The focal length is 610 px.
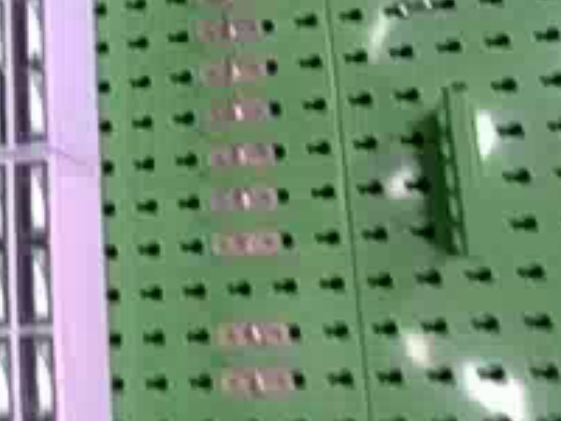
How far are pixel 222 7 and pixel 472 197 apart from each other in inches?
13.69

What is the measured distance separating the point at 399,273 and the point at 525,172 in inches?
6.63

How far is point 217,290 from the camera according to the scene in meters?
0.679

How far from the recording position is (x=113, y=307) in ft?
2.222

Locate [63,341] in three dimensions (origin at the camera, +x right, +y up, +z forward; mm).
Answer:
(-199, -121, 534)

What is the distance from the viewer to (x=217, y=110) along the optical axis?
27.50 inches

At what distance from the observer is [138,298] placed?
0.678 m

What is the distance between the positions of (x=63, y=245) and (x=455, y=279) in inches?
15.93

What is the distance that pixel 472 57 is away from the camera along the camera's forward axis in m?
0.703

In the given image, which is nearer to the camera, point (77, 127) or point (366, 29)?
point (77, 127)

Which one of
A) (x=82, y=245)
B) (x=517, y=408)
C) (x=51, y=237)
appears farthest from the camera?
(x=517, y=408)

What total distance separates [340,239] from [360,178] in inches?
2.80

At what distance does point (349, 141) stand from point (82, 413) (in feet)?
1.314

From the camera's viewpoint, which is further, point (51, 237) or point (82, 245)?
point (82, 245)

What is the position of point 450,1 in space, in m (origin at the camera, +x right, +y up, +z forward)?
(0.184, 0.234, 0.714)

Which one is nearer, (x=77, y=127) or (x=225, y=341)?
(x=77, y=127)

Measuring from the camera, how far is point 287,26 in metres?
0.707

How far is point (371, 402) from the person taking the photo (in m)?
0.669

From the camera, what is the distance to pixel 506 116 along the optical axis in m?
0.696

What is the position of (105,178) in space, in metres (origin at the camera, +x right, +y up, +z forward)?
(-0.207, 0.038, 0.692)

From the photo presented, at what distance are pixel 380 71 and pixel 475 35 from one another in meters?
0.107

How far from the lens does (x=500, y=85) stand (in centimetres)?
70.7

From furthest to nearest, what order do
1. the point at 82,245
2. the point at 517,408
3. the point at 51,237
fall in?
the point at 517,408 → the point at 82,245 → the point at 51,237
